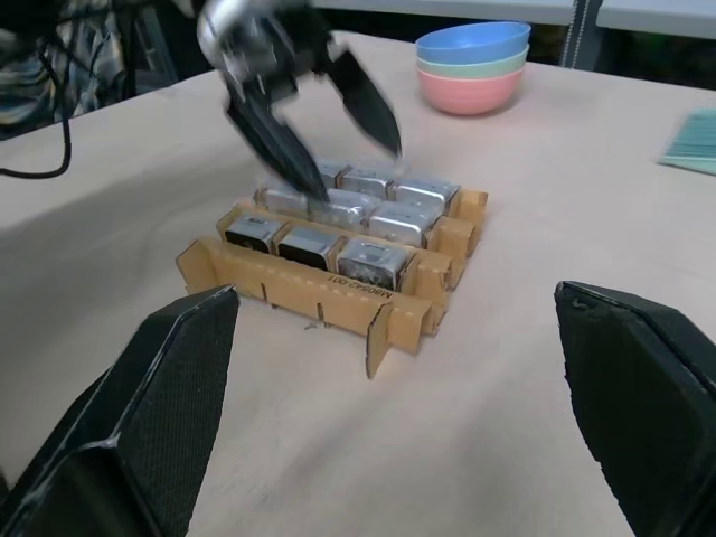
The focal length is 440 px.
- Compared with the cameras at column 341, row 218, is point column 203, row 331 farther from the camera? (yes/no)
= No
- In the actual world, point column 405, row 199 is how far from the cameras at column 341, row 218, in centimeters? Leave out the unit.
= 5.5
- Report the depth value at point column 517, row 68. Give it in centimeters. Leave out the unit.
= 49.5
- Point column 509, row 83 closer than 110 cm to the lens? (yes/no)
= Yes
